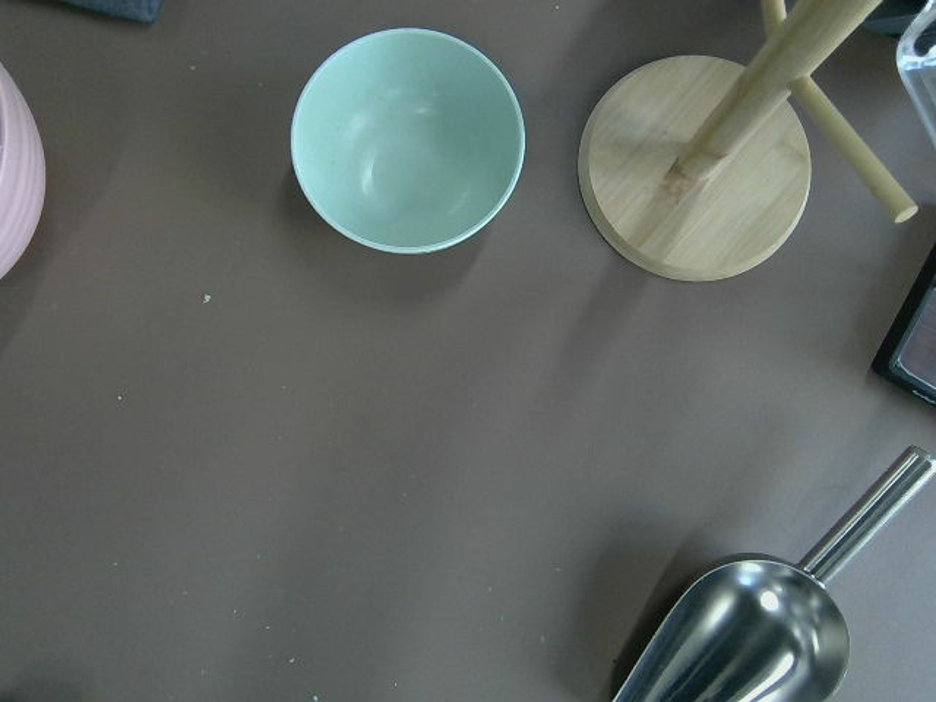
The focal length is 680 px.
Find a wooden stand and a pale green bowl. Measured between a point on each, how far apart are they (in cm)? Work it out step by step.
Wooden stand: at (693, 161), depth ≈ 41.3 cm
Pale green bowl: at (407, 139), depth ≈ 43.9 cm
Difference across the image ≈ 17.9 cm
Depth difference = 43.9 − 41.3 = 2.6 cm
Distance = √(difference across the image² + depth difference²) = √(17.9² + 2.6²) = 18.1 cm
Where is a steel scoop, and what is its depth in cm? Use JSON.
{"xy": [745, 636], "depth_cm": 39.9}
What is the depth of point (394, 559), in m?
0.418
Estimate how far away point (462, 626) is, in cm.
41.4
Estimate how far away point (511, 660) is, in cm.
41.2
